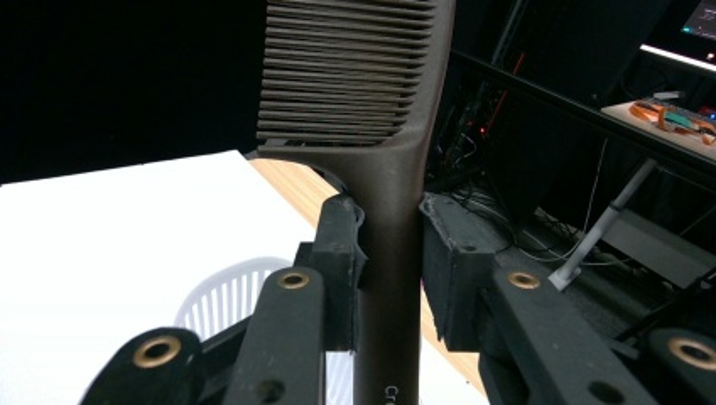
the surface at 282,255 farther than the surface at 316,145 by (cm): 27.3
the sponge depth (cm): Not visible.
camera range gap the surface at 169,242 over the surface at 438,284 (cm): 26.5
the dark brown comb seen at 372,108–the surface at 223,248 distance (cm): 30.3
